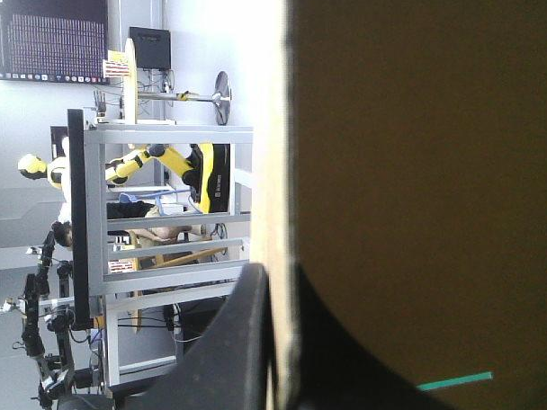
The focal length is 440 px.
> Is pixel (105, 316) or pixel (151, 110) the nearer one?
Going with pixel (105, 316).
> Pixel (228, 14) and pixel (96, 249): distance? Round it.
About 2.6m, straight-line.
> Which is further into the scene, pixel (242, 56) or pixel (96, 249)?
Pixel (242, 56), it's more distant.
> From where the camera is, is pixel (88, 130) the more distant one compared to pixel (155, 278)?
no
